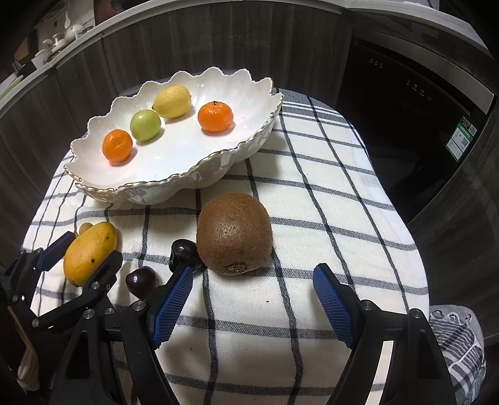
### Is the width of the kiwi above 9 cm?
no

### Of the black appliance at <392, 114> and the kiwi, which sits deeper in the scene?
black appliance

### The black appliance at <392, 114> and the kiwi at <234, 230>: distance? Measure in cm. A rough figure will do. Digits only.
54

